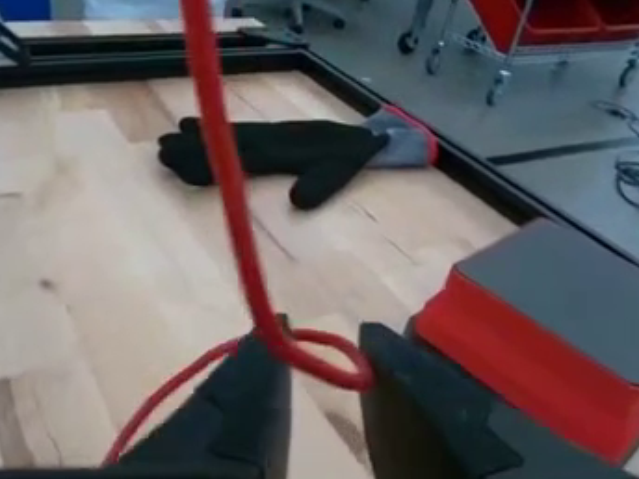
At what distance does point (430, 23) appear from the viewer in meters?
3.666

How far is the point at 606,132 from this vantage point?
9.451 feet

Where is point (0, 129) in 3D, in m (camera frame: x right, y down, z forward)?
(-0.241, -0.084, 0.435)

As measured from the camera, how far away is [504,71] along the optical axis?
9.716ft

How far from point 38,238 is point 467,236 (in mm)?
279

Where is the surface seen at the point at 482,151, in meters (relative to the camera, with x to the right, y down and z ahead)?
(0.643, -0.352, 2.463)

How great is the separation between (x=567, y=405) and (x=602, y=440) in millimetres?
19

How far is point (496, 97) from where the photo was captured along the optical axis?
3022 mm

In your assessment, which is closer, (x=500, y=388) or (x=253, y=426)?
(x=253, y=426)

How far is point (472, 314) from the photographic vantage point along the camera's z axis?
0.955ft

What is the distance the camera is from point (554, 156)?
8.377 feet

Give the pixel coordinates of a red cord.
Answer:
[221, 164]

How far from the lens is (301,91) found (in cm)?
60.1

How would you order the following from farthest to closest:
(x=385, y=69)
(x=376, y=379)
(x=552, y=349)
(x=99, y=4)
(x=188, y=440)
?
(x=385, y=69)
(x=99, y=4)
(x=552, y=349)
(x=376, y=379)
(x=188, y=440)

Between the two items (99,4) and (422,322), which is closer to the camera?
(422,322)

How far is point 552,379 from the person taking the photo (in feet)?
0.888

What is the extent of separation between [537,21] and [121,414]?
3.138 metres

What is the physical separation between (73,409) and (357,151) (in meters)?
0.298
